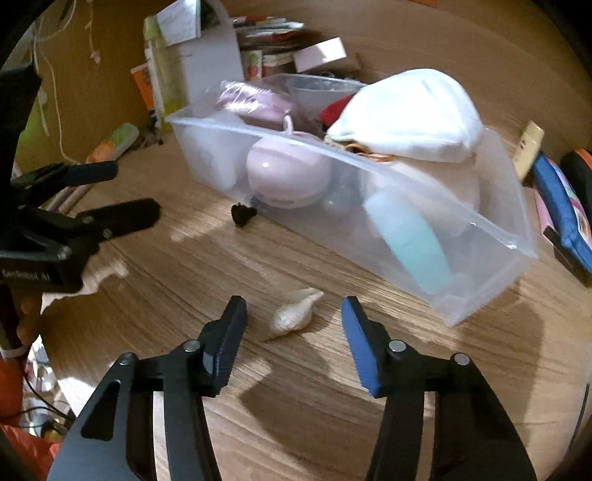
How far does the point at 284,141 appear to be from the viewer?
0.102m

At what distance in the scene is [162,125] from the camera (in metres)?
0.307

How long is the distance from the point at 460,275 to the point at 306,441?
110mm

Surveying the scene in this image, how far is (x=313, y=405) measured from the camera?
93mm

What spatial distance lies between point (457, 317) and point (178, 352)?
14.3cm

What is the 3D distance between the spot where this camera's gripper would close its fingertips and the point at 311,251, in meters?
0.041

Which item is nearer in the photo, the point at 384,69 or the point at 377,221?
the point at 377,221

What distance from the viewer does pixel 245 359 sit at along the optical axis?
4.32 inches

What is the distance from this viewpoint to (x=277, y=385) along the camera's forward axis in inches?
3.97

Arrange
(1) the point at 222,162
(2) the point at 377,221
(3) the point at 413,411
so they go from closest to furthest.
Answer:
(3) the point at 413,411, (2) the point at 377,221, (1) the point at 222,162

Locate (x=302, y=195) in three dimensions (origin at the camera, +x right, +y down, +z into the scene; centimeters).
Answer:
(0.5, -2.8, 12.7)

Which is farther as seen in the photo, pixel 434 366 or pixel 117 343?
pixel 117 343

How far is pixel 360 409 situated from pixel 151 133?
43.3 cm

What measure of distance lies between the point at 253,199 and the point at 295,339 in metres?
0.102

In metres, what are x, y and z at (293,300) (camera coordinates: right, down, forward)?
(0.000, 0.030, 0.122)

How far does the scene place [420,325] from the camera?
115 millimetres

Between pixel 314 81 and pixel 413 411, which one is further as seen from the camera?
pixel 314 81

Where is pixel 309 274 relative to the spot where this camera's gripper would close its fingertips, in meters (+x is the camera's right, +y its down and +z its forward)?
(0.009, -0.019, 0.012)

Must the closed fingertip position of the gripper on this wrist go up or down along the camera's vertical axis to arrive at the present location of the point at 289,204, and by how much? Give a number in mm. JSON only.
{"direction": "up", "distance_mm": 62}

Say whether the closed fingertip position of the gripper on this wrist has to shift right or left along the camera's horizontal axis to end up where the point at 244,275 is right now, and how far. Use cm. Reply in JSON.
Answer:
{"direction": "left", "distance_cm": 3.2}

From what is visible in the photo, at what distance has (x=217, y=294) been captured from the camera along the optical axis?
0.134 meters

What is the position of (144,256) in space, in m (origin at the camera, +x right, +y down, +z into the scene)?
(-0.118, 0.008, 0.154)

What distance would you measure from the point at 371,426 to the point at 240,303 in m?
0.093

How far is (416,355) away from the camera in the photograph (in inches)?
2.64

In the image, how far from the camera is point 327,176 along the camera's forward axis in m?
0.103

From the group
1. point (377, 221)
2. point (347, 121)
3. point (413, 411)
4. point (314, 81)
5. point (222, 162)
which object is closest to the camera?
point (413, 411)

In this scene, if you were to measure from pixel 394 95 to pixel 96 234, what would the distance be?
16.8 cm
